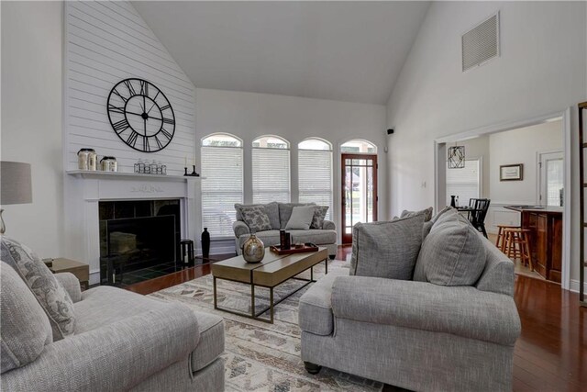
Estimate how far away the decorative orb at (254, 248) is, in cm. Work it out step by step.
Endpoints: (253, 233), (253, 263)
Actual size: about 30.2 cm
Apparent size = 263 - 233 = 30 px
Focal length: about 290 px
Depth = focal length * actual size / apparent size = 290 * 30.2 / 30 = 291.9 cm
